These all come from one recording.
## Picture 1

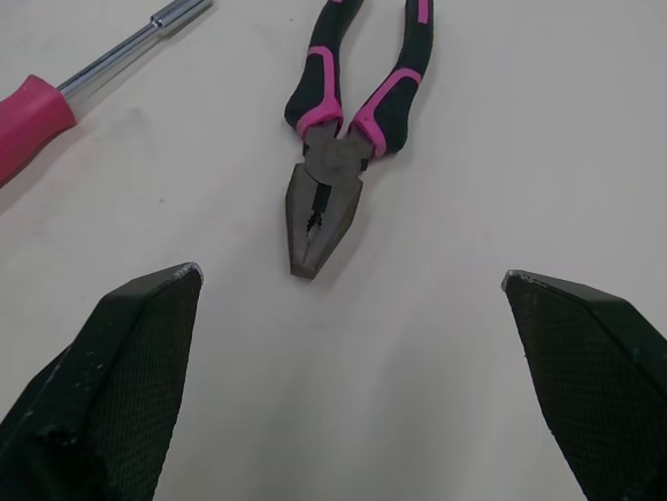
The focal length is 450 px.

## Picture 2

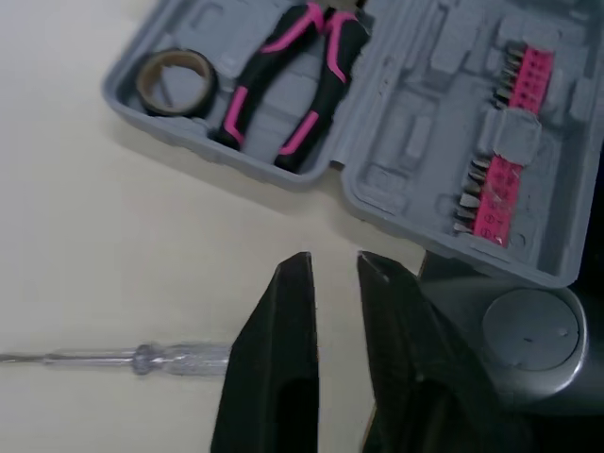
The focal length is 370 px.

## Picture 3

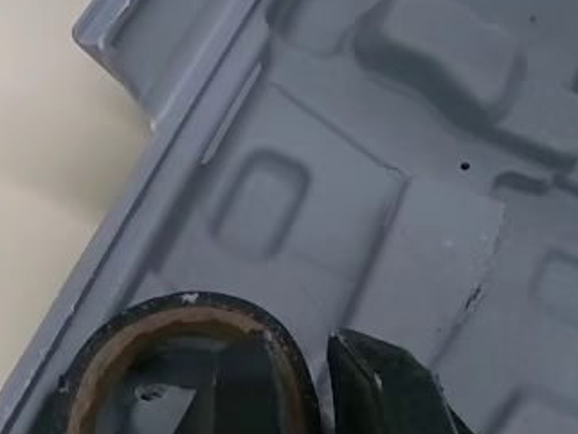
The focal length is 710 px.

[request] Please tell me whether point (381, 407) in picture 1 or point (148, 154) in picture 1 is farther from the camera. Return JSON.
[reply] {"estimate": "point (148, 154) in picture 1"}
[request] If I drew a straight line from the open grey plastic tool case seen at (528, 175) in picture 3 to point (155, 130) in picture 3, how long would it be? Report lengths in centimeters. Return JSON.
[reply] {"estimate_cm": 7.3}
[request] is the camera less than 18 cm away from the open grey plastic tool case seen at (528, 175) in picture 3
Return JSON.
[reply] {"estimate": true}
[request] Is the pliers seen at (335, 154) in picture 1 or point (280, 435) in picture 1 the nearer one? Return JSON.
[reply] {"estimate": "point (280, 435) in picture 1"}
